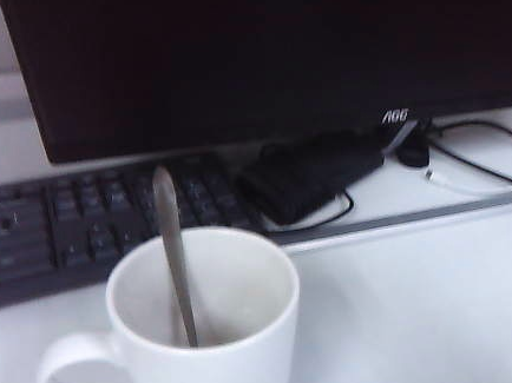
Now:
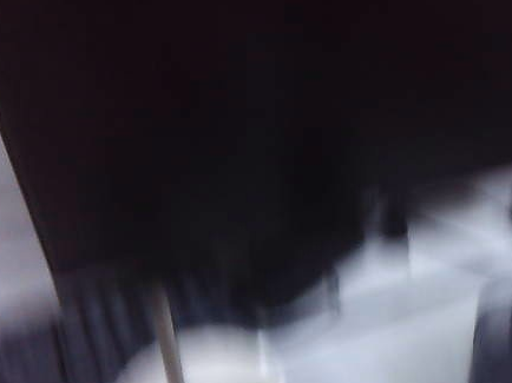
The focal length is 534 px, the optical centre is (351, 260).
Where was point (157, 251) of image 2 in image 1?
[163, 137]
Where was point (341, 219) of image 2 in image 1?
[365, 129]
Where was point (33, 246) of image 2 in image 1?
[29, 122]
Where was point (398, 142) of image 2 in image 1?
[437, 47]
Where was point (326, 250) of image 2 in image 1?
[342, 166]
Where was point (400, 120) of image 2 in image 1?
[443, 21]
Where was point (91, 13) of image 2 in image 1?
out of view
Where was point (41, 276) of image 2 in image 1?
[36, 157]
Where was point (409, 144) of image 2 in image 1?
[449, 51]
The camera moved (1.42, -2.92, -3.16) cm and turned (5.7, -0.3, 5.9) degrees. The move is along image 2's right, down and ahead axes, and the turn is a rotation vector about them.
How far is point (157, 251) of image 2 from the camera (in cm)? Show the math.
In image 1: (163, 137)
Lens distortion: small
With the camera's turn undone = (163, 137) rotated by (-5.7, 0.3, -5.9) degrees = (160, 211)
Disparity in y = 211 − 251 = -40 px
Pixels from centre = 211 − 260 = -49 px
Depth = (focal length × move down − pixels from centre × move ahead) ÷ disparity = (534 × (-2.92) − (-49) × (-3.16)) ÷ (-40) = (-1559.28 − 154.84) ÷ (-40) = -1714.12 ÷ (-40) = 42.9 cm
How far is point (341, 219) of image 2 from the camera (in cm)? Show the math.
In image 1: (365, 129)
Lens distortion: small
With the camera's turn undone = (365, 129) rotated by (-5.7, 0.3, -5.9) degrees = (357, 183)
Disparity in y = 183 − 219 = -36 px
Pixels from centre = 183 − 260 = -77 px
Depth = (focal length × move down − pixels from centre × move ahead) ÷ disparity = (534 × (-2.92) − (-77) × (-3.16)) ÷ (-36) = (-1559.28 − 243.32) ÷ (-36) = -1802.6 ÷ (-36) = 50.1 cm
